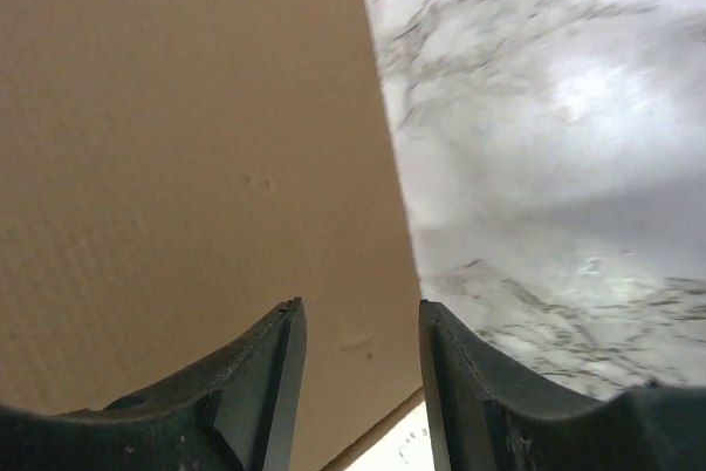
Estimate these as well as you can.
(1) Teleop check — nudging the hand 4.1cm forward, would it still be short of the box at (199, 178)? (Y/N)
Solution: N
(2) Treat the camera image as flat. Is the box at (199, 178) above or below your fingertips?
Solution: above
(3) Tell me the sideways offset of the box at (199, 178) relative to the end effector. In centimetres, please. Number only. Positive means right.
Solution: -5.0
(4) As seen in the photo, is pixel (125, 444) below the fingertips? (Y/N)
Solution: Y
